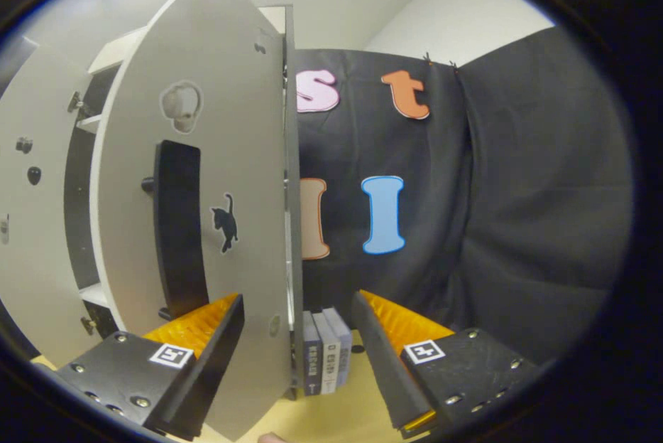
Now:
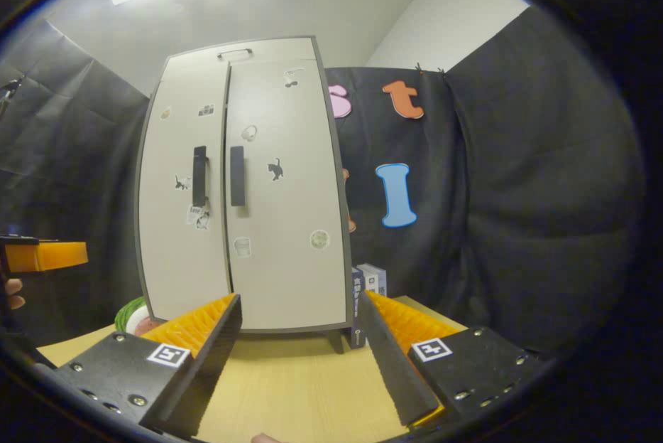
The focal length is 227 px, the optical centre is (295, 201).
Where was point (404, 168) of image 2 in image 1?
[397, 182]
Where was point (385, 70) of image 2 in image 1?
[387, 57]
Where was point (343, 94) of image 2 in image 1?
[330, 81]
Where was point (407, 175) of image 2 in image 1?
[399, 192]
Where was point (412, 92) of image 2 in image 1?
[418, 86]
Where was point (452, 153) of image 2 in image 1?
[457, 166]
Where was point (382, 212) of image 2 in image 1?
[363, 235]
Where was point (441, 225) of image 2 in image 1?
[431, 252]
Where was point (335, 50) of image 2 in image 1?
[327, 28]
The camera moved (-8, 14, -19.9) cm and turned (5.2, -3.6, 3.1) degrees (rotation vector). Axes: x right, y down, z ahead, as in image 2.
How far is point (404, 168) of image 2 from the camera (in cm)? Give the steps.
In image 1: (397, 182)
Lens distortion: too large to triangulate
Depth by eye ~ 96.1 cm
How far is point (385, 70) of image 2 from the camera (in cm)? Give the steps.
In image 1: (387, 57)
Lens distortion: too large to triangulate
Depth by eye ~ 105.2 cm
